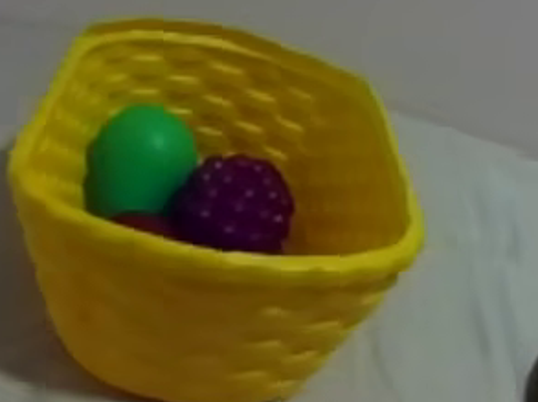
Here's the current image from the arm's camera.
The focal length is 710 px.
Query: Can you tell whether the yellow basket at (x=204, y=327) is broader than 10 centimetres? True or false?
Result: true
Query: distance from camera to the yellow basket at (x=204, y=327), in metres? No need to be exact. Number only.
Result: 0.28
